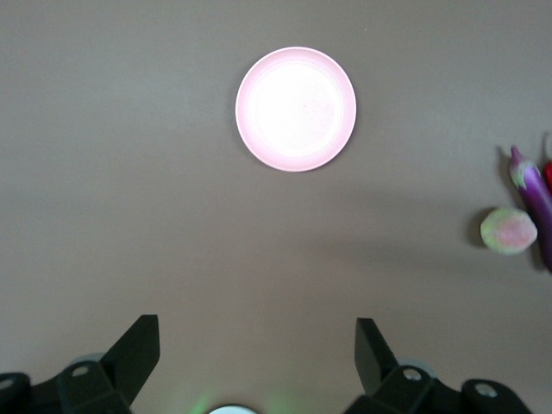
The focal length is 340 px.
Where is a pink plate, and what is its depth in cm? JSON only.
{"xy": [296, 103], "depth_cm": 56.4}
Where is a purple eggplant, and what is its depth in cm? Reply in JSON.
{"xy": [528, 180], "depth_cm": 55.3}
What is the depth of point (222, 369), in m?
0.67
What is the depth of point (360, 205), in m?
0.60
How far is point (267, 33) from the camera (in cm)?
55.0
